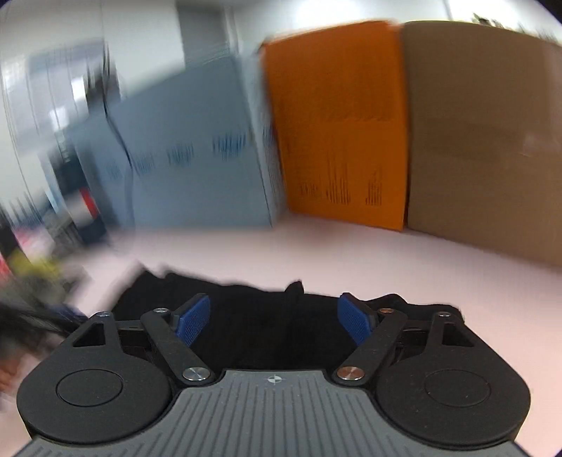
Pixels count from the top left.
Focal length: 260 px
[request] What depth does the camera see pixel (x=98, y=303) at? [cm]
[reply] 30.7cm
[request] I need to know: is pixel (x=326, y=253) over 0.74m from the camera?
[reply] no
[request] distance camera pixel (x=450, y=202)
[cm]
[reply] 27.8cm
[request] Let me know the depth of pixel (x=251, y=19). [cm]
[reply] 306.7cm
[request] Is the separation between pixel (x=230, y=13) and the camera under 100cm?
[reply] no
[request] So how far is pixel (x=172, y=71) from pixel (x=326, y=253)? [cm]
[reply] 33.9cm
